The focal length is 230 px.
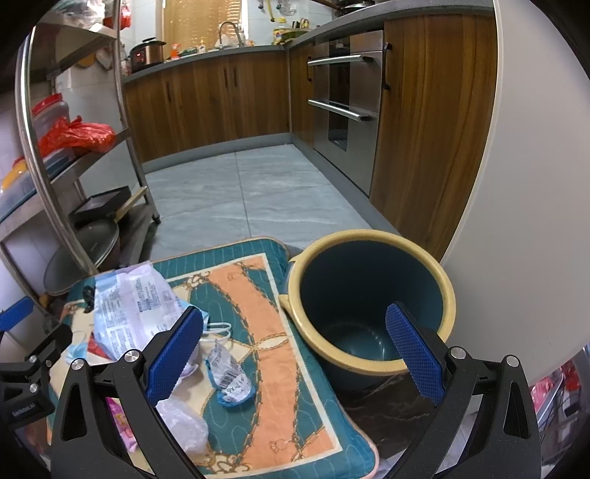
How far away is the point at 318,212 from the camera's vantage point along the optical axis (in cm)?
91.6

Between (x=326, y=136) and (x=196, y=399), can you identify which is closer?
(x=196, y=399)

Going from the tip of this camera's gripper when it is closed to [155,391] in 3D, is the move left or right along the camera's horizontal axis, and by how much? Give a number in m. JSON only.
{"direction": "left", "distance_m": 0.049}

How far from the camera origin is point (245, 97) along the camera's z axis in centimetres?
130.0

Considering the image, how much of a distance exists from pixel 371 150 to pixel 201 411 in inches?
31.48

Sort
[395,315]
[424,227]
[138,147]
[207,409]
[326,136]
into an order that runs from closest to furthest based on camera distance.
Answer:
[395,315], [207,409], [424,227], [326,136], [138,147]

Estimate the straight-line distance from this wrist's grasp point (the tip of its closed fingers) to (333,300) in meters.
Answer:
0.353

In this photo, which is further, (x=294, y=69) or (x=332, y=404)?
(x=294, y=69)

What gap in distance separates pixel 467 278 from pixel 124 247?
0.922 meters

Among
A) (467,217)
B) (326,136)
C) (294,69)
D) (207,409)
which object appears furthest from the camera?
(294,69)

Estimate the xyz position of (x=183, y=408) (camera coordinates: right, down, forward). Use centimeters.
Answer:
(-12.7, 18.7, 18.3)

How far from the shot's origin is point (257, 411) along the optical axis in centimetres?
20.8

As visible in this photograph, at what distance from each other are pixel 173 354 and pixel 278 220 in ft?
2.697

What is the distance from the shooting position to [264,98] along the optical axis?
1.343 meters

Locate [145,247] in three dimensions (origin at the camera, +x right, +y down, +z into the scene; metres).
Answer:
(-0.614, 0.016, 0.782)

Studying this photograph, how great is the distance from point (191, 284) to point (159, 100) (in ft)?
4.872

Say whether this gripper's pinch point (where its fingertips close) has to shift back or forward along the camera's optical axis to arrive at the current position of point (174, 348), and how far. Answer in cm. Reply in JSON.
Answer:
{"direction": "back", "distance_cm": 5.4}

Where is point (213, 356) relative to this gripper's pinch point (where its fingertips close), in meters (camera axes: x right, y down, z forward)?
(-0.087, 0.082, 0.076)

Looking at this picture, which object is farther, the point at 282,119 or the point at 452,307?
the point at 282,119

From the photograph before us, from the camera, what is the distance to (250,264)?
0.379 meters

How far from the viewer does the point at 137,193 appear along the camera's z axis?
26.39 inches

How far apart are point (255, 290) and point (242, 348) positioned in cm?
9.6

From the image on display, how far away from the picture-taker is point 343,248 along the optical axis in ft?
1.312

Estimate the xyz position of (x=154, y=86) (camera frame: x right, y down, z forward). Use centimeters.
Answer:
(-94.4, -105.6, 102.3)

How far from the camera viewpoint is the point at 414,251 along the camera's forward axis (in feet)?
1.187

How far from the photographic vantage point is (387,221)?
0.704 m

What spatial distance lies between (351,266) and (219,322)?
0.852 ft
